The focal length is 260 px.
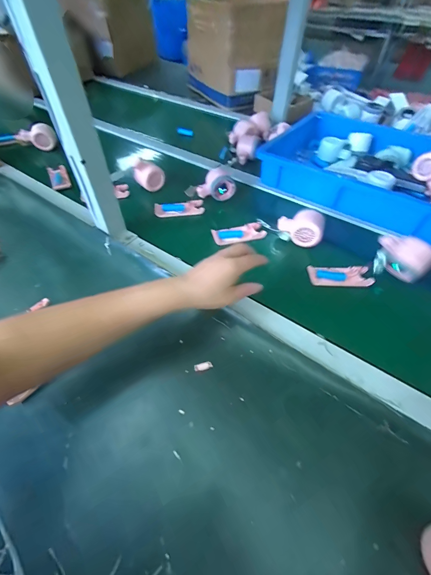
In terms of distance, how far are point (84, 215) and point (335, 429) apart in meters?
0.581

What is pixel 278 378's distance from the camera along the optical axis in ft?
1.176

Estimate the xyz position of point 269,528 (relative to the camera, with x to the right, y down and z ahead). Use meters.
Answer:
(0.054, 0.240, 0.263)

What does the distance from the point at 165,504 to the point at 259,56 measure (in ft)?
4.134

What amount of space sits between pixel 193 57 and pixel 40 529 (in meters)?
1.300

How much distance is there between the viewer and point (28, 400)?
32.9 cm

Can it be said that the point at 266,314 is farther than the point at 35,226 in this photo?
No

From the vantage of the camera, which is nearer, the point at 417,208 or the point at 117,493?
the point at 117,493

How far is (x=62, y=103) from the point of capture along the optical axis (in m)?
0.464

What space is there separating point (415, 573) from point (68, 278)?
0.567 meters

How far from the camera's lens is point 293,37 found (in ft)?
2.287

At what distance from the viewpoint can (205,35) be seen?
85.1cm

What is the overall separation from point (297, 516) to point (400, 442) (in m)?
0.150

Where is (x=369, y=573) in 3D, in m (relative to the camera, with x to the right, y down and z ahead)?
(0.140, 0.259, 0.240)

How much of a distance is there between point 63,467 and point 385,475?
35.8 centimetres

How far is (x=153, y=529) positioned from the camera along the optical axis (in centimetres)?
26.3

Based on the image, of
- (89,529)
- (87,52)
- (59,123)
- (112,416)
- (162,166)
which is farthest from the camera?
(87,52)

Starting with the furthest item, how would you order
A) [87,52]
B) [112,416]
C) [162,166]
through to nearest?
[87,52] → [162,166] → [112,416]

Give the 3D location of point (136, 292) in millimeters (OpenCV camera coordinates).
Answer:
(-92, 6, 306)

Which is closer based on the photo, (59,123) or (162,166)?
(59,123)

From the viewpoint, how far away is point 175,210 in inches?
23.45

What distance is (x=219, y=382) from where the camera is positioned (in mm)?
354

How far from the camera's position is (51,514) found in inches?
10.52
